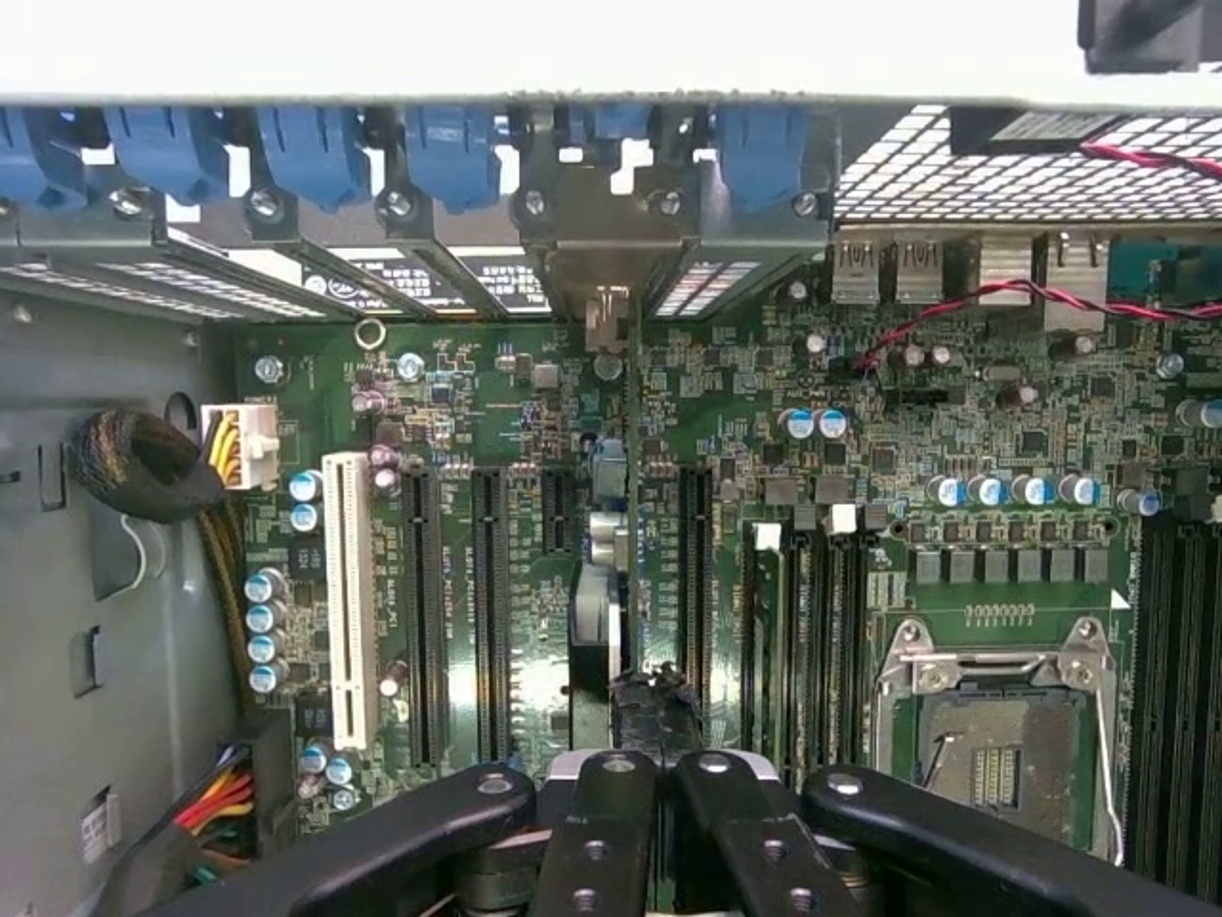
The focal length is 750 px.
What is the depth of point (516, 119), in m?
0.109
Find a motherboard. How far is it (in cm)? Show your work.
Position in the image: (875, 545)
Edges: (248, 523), (1141, 555)
Size in the image = √((1141 - 248)² + (555 - 523)²) = 894 px
True size ≈ 27.4 cm
Distance = focal length · true size / size in the image = 750 · 27.4 / 894 = 23.0 cm
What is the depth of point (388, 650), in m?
0.227
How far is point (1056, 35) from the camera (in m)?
0.073
